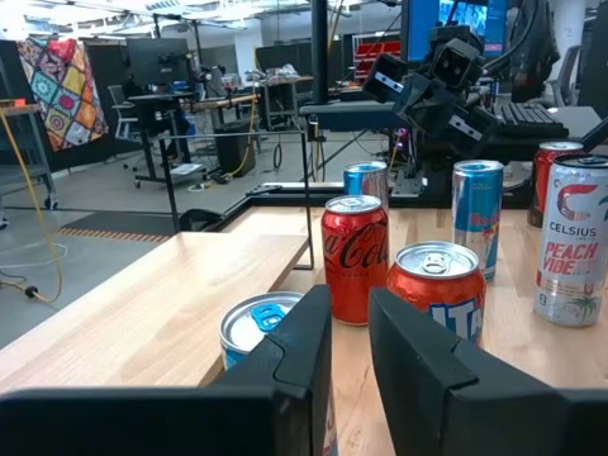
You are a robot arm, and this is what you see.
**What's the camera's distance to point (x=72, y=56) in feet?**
17 ft

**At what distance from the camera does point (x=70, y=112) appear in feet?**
18 ft

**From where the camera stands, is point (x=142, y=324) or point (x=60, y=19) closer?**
Point (x=142, y=324)

